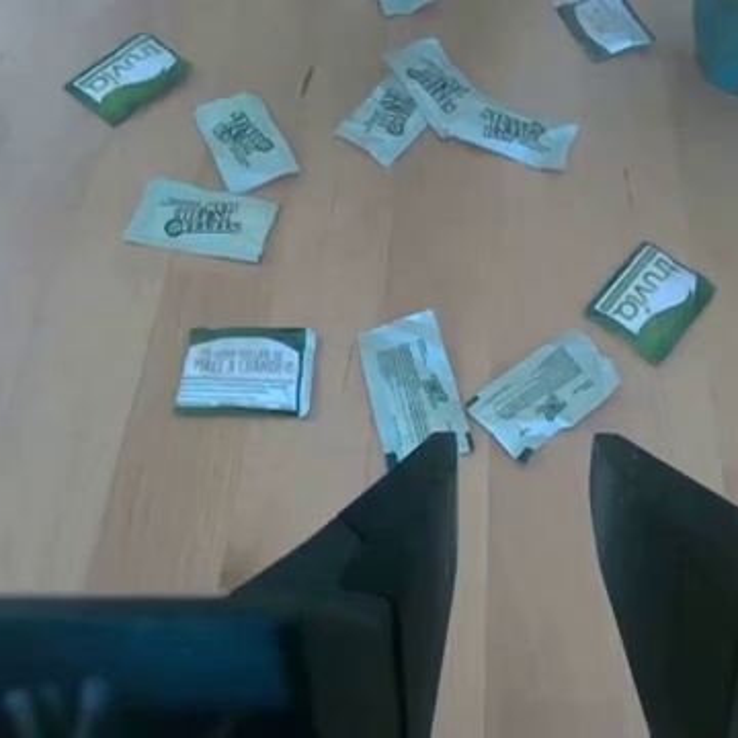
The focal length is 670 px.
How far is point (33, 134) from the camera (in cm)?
31.9
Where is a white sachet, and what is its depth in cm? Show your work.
Position in the image: (247, 144)
Endpoints: (213, 155), (275, 126)
Size in the image = √((275 - 213)² + (155 - 126)²) = 68 px
True size ≈ 3.3 cm
Distance from the camera = focal length · true size / size in the image = 670 · 3.3 / 68 = 32.5 cm
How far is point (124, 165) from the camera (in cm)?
31.4
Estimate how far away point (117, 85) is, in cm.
33.2
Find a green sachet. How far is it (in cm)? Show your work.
Position in the image: (648, 306)
Endpoints: (615, 273), (687, 328)
Size in the image = √((687 - 615)² + (328 - 273)²) = 91 px
True size ≈ 4.0 cm
Distance from the camera = focal length · true size / size in the image = 670 · 4.0 / 91 = 29.5 cm
